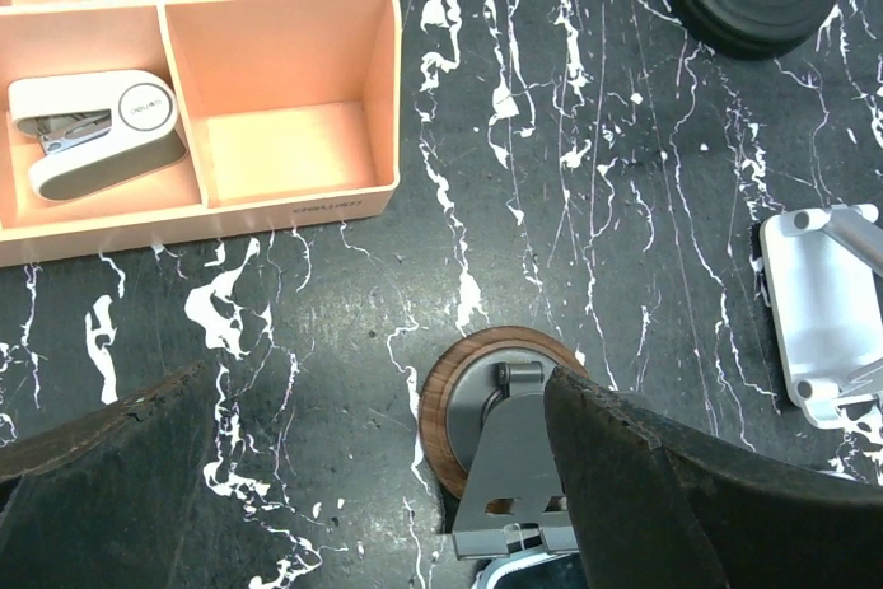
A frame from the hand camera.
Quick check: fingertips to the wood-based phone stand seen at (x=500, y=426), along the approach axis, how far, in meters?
0.020 meters
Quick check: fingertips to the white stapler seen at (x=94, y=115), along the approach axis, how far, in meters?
0.118 meters
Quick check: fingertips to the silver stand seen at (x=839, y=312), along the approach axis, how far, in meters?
0.114 meters
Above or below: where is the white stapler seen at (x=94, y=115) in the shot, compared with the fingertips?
above
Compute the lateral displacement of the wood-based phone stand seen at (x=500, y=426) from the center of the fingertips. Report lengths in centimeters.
right 4.6 centimeters
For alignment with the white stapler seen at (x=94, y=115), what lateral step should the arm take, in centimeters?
left 11.5 centimeters
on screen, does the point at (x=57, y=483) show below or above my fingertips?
below
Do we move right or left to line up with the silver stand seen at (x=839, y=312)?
right
